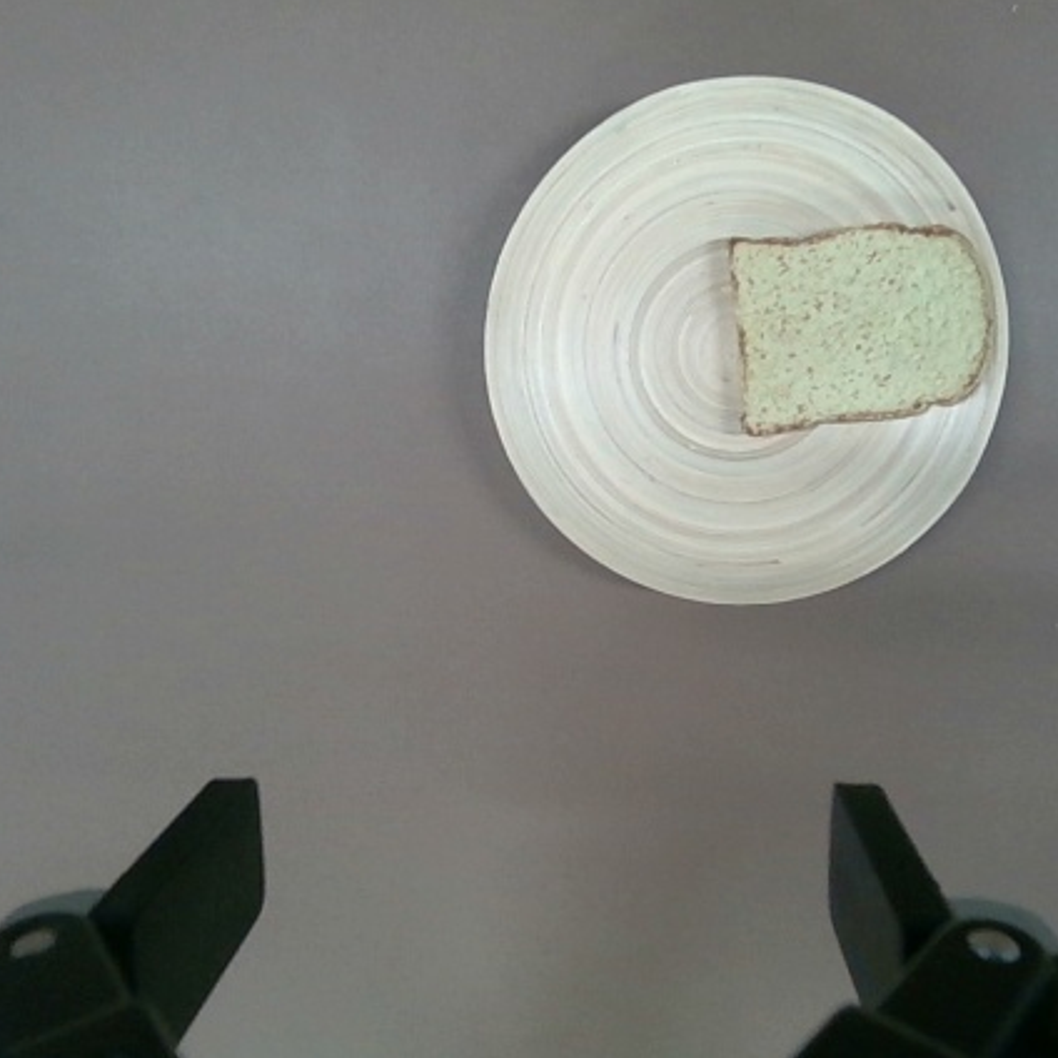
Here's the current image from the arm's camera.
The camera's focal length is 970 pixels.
Measured in real life, the narrower of the plate at <612, 333> and the bread at <862, 320> is the bread.
Since the bread at <862, 320> won't move, the plate at <612, 333> must go to the right in the image to meet it.
